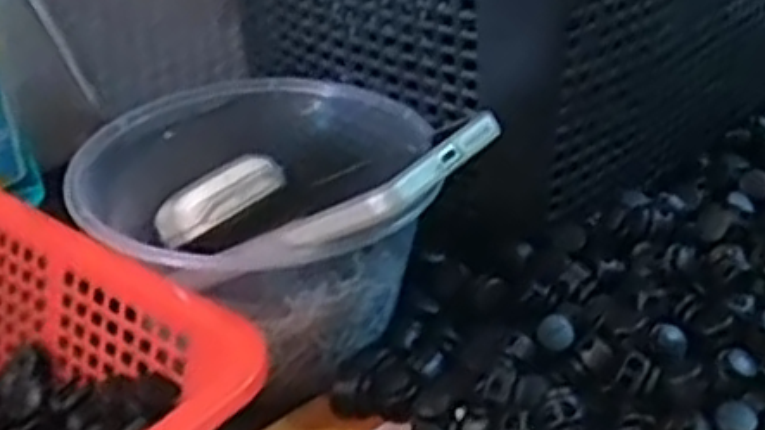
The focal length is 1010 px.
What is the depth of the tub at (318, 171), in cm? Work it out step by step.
Opposite edges: (121, 114), (383, 333)
Actual span ≈ 14.6 cm
Span in the image = √((383 − 121)² + (333 − 114)²) = 341 px
Distance from the camera = focal length × actual span / span in the image = 1010 × 14.6 / 341 = 43.2 cm
